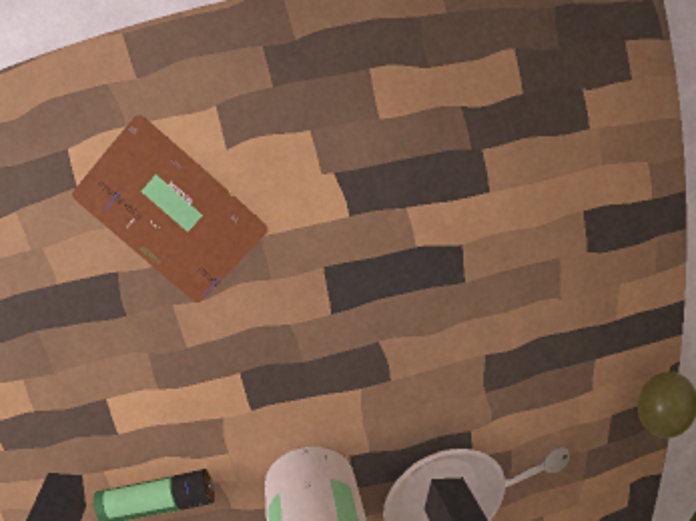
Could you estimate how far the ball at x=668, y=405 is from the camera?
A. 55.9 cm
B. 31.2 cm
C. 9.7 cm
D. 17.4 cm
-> B
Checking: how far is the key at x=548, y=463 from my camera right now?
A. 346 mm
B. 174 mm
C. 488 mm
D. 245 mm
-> A
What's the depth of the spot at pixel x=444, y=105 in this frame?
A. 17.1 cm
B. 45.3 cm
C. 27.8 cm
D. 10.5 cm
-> C
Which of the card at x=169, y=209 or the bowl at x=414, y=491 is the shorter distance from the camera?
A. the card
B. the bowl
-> A
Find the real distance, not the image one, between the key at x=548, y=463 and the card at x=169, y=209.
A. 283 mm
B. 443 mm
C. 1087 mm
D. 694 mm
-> A
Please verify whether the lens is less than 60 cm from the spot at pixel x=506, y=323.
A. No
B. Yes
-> B
